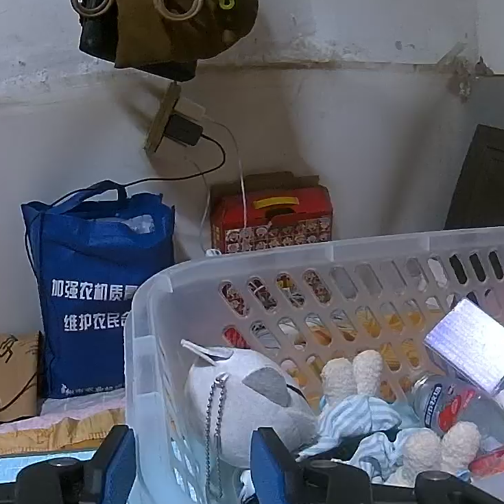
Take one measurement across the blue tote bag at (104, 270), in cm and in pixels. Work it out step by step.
True size ≈ 38.1 cm
Edges: (94, 184), (119, 386)
Apparent size = sqrt((119 - 94)^2 + (386 - 184)^2) = 204 px
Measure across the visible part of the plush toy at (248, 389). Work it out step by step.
True size ≈ 4.8 cm
Edges: (198, 421), (282, 369)
Apparent size = sqrt((282 - 198)^2 + (421 - 369)^2) = 99 px
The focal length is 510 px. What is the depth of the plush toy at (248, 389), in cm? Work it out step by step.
Depth = focal length * true size / apparent size = 510 * 4.8 / 99 = 24.7 cm
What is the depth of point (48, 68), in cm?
81.0
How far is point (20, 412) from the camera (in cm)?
89.6
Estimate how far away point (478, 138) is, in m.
1.12
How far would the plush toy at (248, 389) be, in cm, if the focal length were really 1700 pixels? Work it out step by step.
Depth = focal length * true size / apparent size = 1700 * 4.8 / 99 = 82.4 cm
